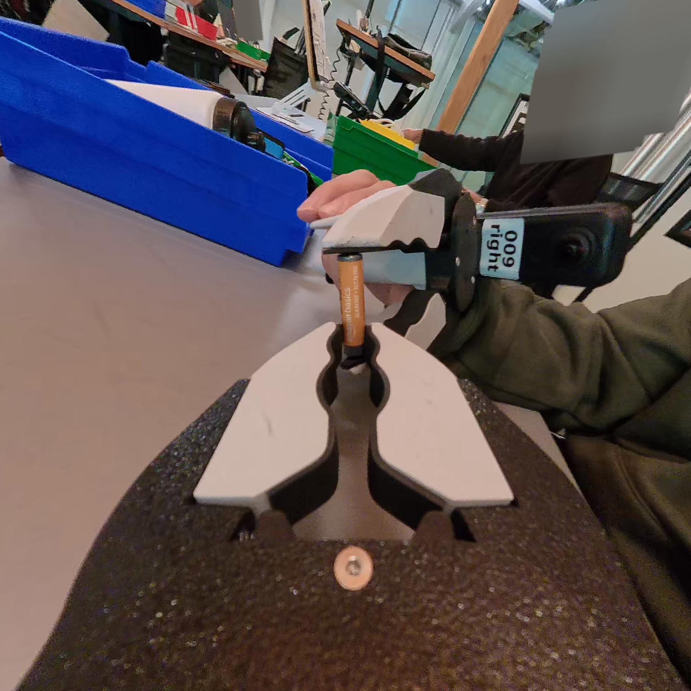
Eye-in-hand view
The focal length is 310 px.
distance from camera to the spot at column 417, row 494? The depth is 64 mm.
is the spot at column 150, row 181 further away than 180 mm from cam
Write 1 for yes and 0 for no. 1
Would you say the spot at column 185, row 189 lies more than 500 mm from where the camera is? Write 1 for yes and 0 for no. 0
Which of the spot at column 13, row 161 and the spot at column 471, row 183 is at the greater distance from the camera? The spot at column 471, row 183 is further away.
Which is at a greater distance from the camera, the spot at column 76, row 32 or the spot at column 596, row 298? The spot at column 596, row 298 is the more distant one.
